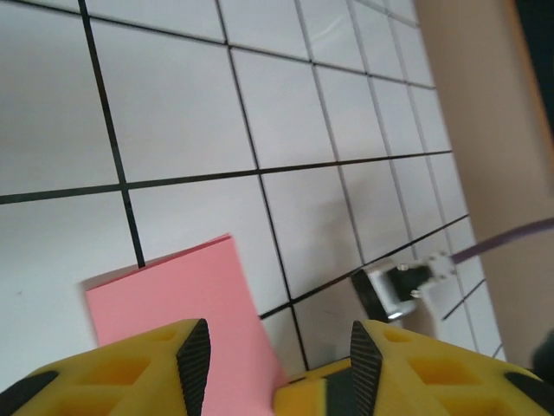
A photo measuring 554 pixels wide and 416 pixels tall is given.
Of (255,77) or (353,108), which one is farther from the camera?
(353,108)

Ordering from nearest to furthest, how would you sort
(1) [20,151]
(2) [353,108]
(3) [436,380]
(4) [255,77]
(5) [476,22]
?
1. (3) [436,380]
2. (1) [20,151]
3. (4) [255,77]
4. (2) [353,108]
5. (5) [476,22]

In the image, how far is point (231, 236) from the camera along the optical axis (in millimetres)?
230

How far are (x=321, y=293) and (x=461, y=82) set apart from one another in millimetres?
485

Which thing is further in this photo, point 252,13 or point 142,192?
point 252,13

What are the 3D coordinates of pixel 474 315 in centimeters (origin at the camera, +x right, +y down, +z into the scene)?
(27.5, 14.6, 46.8)

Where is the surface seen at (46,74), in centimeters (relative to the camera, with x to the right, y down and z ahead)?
(-11.8, -7.0, 17.4)

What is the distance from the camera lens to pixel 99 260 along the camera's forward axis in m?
0.17

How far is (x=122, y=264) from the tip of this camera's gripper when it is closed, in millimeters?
121

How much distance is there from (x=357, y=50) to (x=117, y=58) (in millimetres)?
282

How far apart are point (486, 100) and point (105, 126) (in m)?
0.58

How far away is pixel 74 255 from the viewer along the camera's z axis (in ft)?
0.55

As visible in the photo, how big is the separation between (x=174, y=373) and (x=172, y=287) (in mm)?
136

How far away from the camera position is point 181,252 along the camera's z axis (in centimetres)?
20.5

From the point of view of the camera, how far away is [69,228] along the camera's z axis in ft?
0.55

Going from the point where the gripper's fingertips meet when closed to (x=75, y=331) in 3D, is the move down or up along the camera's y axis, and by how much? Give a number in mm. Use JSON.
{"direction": "down", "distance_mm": 24}

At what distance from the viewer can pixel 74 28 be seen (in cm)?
18.7

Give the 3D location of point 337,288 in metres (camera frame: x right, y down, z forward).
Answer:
(0.052, 0.066, 0.291)

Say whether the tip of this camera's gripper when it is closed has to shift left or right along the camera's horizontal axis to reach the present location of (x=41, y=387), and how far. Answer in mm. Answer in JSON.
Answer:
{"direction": "left", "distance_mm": 42}

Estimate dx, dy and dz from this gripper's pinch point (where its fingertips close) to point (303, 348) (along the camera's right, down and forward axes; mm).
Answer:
(19, 69, 159)

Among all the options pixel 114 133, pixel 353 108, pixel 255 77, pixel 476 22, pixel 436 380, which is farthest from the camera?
pixel 476 22

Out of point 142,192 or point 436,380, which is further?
point 142,192

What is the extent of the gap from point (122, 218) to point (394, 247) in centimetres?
27.7

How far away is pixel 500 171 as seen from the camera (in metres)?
0.54

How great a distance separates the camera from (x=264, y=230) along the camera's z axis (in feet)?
0.82

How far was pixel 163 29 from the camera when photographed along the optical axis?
0.737 ft
